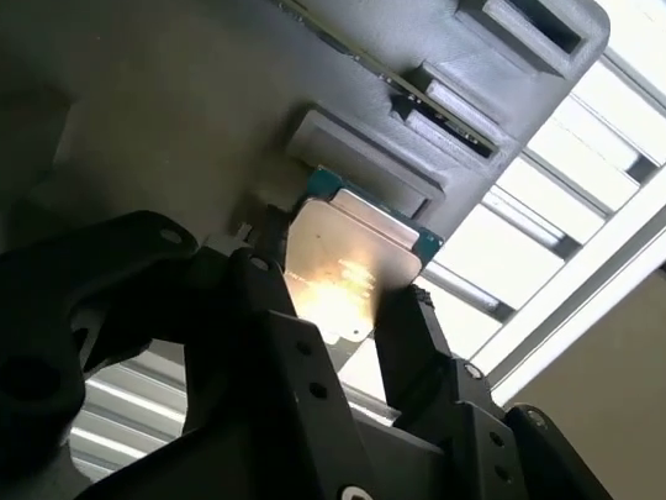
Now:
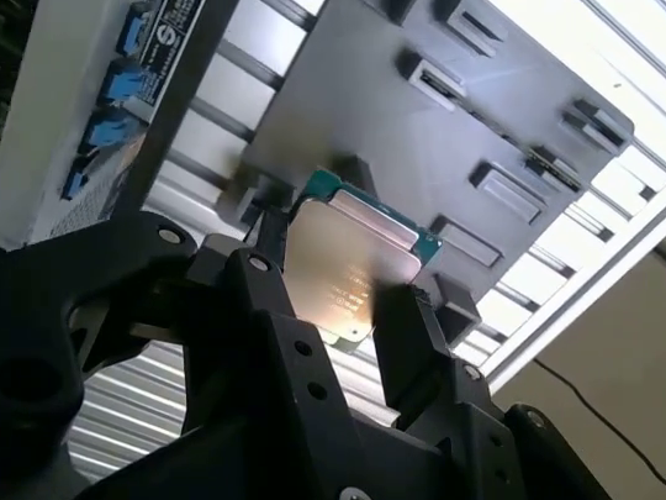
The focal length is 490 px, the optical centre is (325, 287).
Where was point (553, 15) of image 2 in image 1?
out of view
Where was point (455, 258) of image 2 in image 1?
hidden
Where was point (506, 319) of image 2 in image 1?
hidden
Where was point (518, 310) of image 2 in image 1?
hidden
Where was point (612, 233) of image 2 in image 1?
[577, 245]
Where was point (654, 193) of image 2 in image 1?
[654, 169]
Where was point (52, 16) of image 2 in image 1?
out of view
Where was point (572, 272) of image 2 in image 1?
[510, 312]
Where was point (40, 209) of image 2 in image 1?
out of view
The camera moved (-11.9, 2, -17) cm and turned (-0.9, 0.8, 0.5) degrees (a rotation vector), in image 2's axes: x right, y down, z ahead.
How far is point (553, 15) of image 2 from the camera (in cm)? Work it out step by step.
Match in image 1: out of view, so can't triangulate
Estimated depth ≈ 29.6 cm
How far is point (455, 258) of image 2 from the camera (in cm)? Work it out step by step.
Match in image 1: hidden, so can't triangulate
Estimated depth ≈ 37.6 cm
